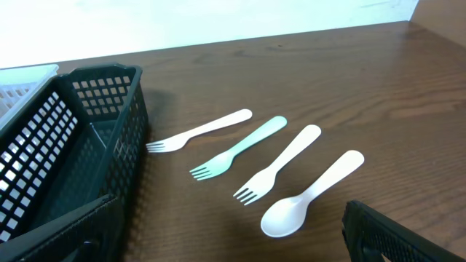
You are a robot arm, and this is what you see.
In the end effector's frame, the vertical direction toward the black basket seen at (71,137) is down.
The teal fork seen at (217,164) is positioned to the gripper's left.
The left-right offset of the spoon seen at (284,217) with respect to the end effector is 53 mm to the right.
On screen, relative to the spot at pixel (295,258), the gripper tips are higher.
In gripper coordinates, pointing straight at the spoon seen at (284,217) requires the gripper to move down.
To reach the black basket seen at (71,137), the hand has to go left.
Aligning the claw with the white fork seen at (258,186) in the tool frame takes 30 mm to the right and 99 mm down.
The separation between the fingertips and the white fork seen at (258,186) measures 178 mm.
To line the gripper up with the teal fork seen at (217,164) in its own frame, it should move 18 mm to the left and 91 mm down.
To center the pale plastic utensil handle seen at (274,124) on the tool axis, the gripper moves 61 mm to the right and 65 mm down.
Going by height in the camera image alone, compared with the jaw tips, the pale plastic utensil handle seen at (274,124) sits higher.
